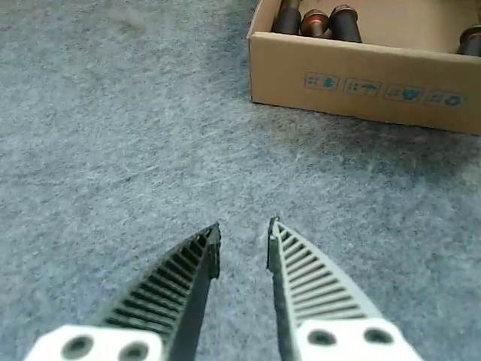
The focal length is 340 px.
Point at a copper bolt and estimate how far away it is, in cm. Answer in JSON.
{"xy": [314, 24], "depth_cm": 23.7}
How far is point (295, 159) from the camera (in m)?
0.20
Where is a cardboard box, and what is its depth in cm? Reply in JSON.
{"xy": [406, 77], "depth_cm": 17.6}
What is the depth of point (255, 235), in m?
0.18
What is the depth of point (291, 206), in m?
0.18
